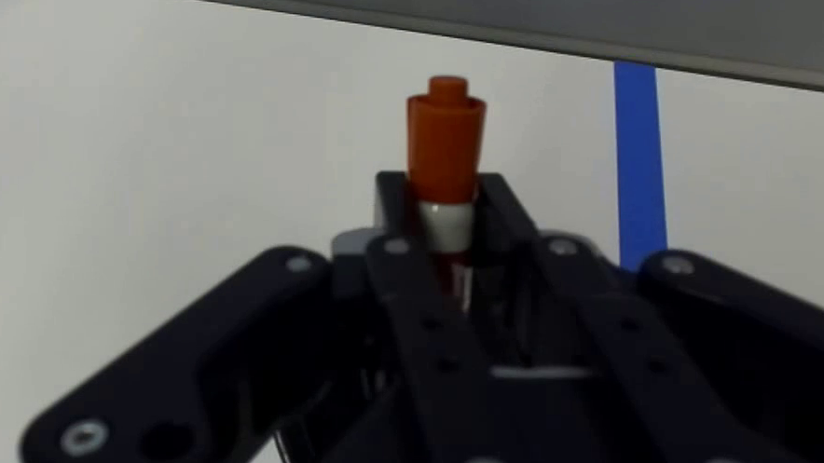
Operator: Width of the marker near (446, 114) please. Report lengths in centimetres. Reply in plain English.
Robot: To fit around the marker near (446, 114), the fingers should spread 1.5 centimetres.
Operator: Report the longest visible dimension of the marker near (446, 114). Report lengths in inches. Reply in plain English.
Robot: The physical length of the marker near (446, 114) comes to roughly 1.7 inches.
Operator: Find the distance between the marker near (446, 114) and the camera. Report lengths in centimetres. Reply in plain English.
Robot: In camera coordinates, the marker near (446, 114) has a depth of 15.4 centimetres.
